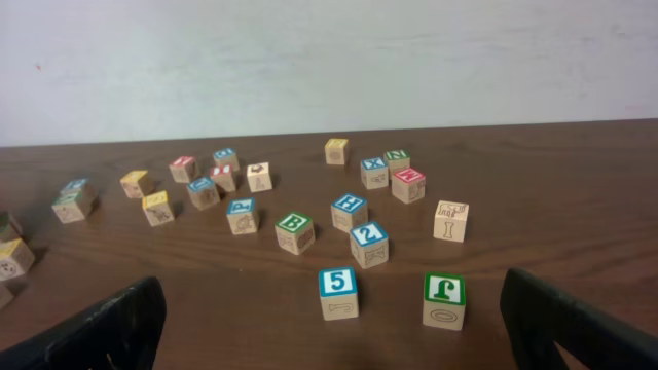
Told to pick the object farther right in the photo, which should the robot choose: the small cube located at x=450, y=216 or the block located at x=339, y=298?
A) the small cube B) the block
A
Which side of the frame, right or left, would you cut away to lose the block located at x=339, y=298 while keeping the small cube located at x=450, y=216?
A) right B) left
B
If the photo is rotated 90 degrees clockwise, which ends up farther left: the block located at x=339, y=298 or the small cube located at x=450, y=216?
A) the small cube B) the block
B
